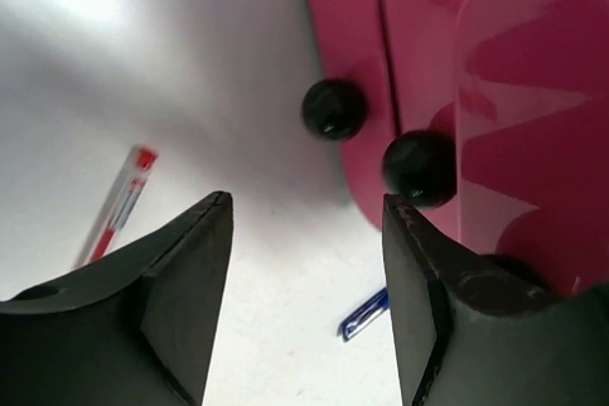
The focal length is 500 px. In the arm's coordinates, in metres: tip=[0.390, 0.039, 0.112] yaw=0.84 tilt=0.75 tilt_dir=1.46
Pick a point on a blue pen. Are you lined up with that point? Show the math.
Blue pen: pixel (376, 304)
Where the gripper would land if lowered vertically: (177, 103)
Gap right in the image ~ 0.127 m
Gap up in the image ~ -0.194 m
Image right, in the arm's axes = (cos(yaw), sin(yaw)) = (cos(0.84), sin(0.84)) = (0.667, 0.745)
Image up, in the arm's axes = (-sin(yaw), cos(yaw)) = (-0.745, 0.667)
Move = gap right * image right + gap up * image up = 0.127 * (0.667, 0.745) + (-0.194) * (-0.745, 0.667) = (0.229, -0.035) m
Target = tip + move = (0.390, 0.039) + (0.229, -0.035) = (0.619, 0.004) m
Distance to move = sqrt(0.229**2 + (-0.035)**2) = 0.232 m
Lined up (within 0.02 m)? 0.232 >= 0.02, so no
